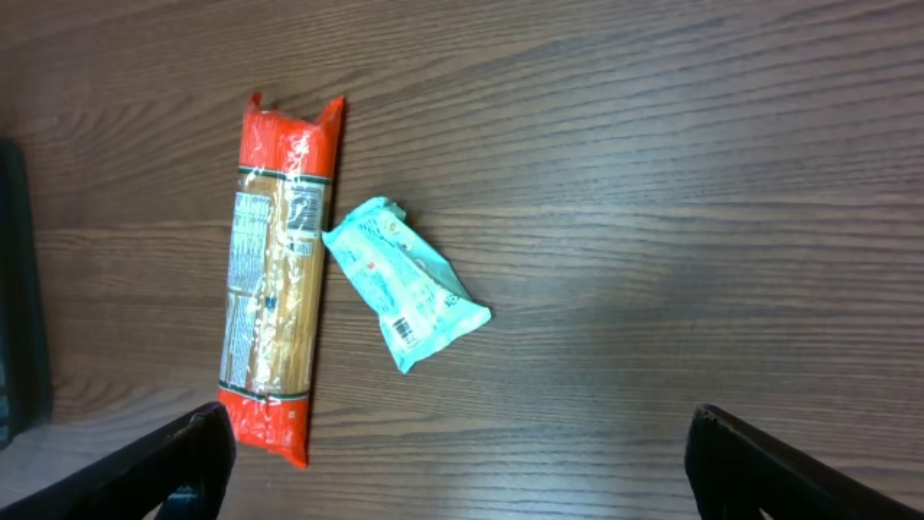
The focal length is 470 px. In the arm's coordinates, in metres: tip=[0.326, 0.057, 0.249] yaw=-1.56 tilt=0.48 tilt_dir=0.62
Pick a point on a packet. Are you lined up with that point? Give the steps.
Packet: pixel (399, 273)
Going straight down, the gripper lands at: (560, 292)
Error right in the picture ≈ -0.117 m
Error up in the picture ≈ 0.012 m
Picture right, in the arm's axes = (cos(yaw), sin(yaw)) = (cos(-1.56), sin(-1.56)) = (0.011, -1.000)
Picture up, in the arm's axes = (-sin(yaw), cos(yaw)) = (1.000, 0.011)
Move = error right · picture right + error up · picture up = -0.117 · (0.011, -1.000) + 0.012 · (1.000, 0.011) = (0.011, 0.117) m
New position = tip + move = (0.326, 0.057) + (0.011, 0.117) = (0.337, 0.174) m
Length of the move = √(0.011² + 0.117²) = 0.118 m
Lined up (within 0.02 m)? 0.118 ≥ 0.02, so no
